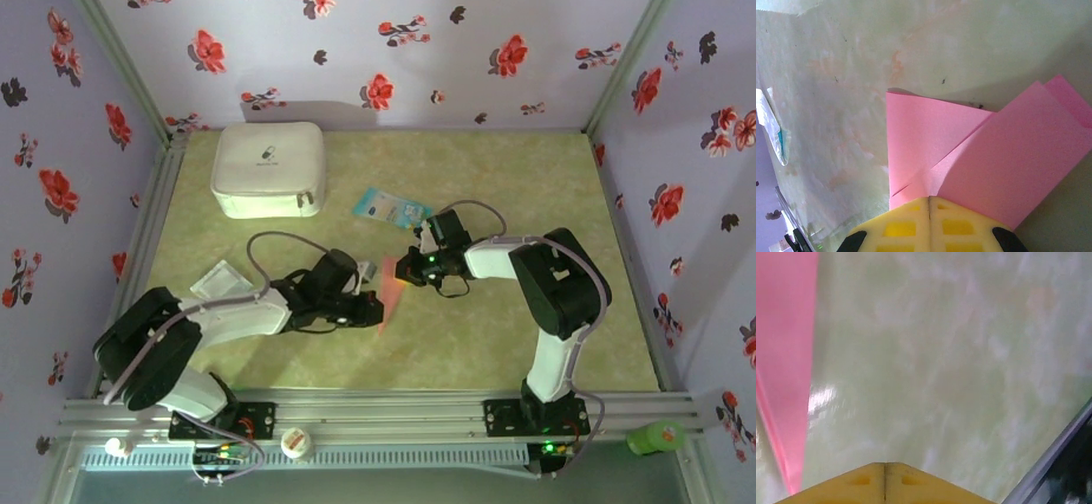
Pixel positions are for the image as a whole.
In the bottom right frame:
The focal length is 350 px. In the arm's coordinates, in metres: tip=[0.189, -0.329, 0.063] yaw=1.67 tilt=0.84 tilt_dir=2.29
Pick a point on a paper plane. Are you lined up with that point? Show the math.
Paper plane: at (767, 271)
Spot straight below the gripper: (795, 420)
Offset right in the image ≈ -0.012 m
Offset up in the image ≈ 0.055 m
Image right, in the arm's axes = (cos(yaw), sin(yaw)) = (cos(1.67), sin(1.67)) = (-0.099, 0.995)
Image up, in the arm's axes = (-sin(yaw), cos(yaw)) = (-0.995, -0.099)
Move = offset right · image right + offset up · image up = -0.012 · (-0.099, 0.995) + 0.055 · (-0.995, -0.099) = (-0.054, -0.017) m
Goal = tip + move = (0.189, -0.329) + (-0.054, -0.017) = (0.135, -0.346) m
Distance to move = √((-0.054)² + (-0.017)²) = 0.057 m
Lined up (within 0.02 m)? 0.057 ≥ 0.02, so no
